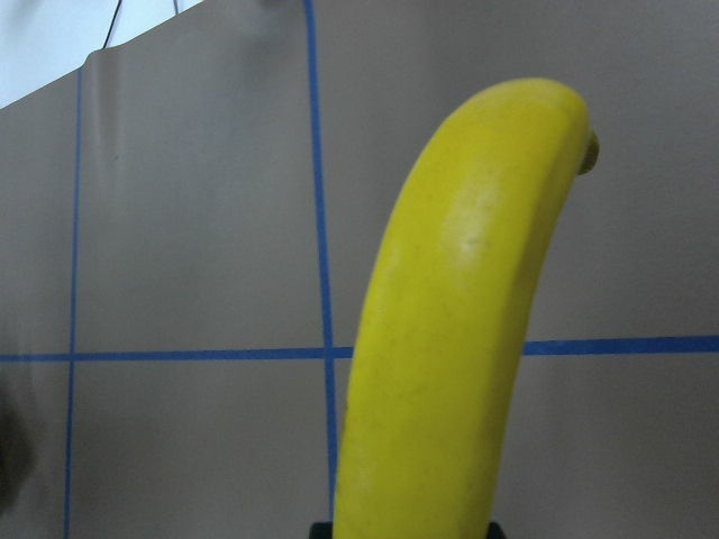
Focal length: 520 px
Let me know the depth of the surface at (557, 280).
That's 35.9 cm.
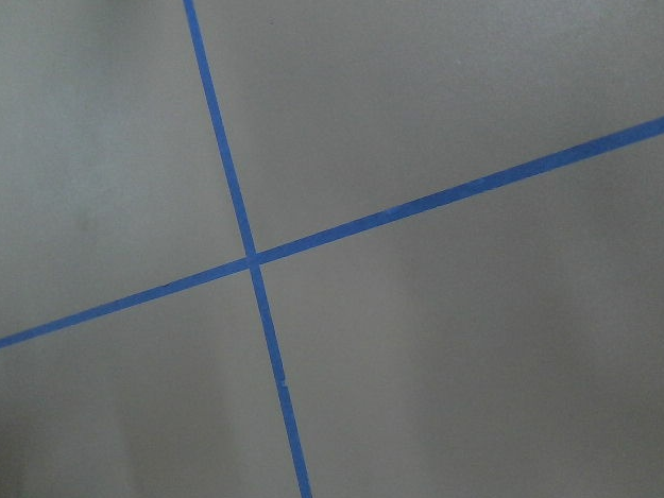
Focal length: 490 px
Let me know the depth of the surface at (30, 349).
That's 51.7 cm.
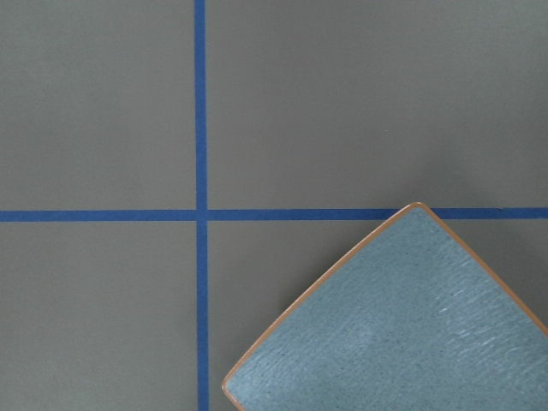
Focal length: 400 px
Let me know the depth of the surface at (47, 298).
That's 36.7 cm.
